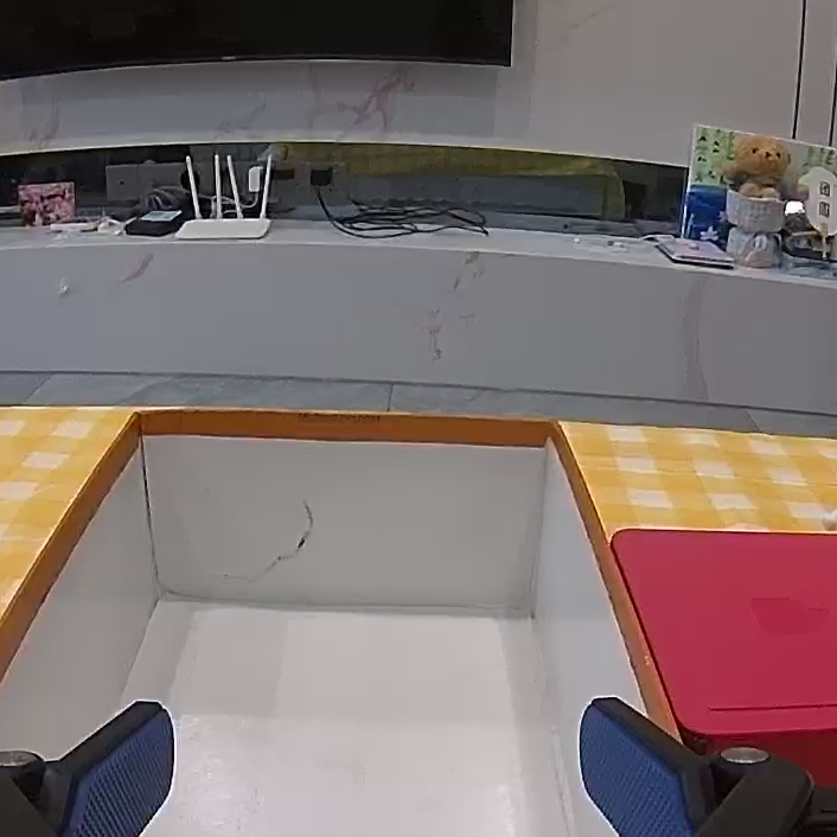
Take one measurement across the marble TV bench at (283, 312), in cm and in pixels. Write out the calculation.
Physical size ≈ 32.8 cm
Endpoints: (281, 379), (286, 229)
Apparent size = √((286 - 281)² + (379 - 229)²) = 150 px
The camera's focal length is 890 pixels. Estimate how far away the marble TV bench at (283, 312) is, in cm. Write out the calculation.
Distance = focal length · physical size / apparent size = 890 · 32.8 / 150 = 194.6 cm
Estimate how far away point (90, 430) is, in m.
0.68
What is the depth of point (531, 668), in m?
0.43
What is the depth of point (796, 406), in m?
1.84
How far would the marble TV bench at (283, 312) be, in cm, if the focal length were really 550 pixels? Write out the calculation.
Distance = focal length · physical size / apparent size = 550 · 32.8 / 150 = 120.3 cm
